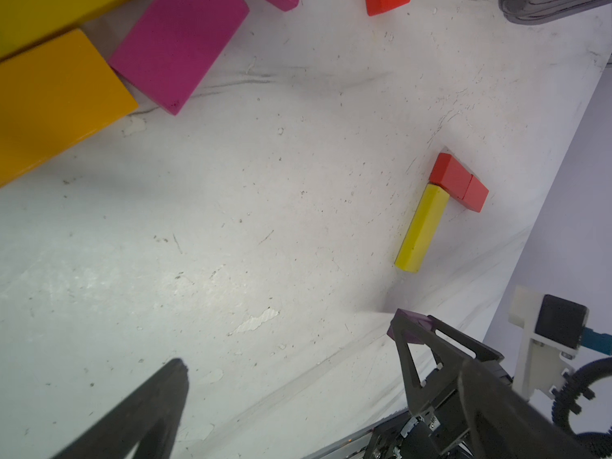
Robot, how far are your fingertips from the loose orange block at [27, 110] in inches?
The loose orange block at [27, 110] is 5.4 in away.
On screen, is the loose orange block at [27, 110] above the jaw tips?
Yes.
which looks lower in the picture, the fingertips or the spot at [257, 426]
In the picture, the spot at [257, 426] appears lower than the fingertips.
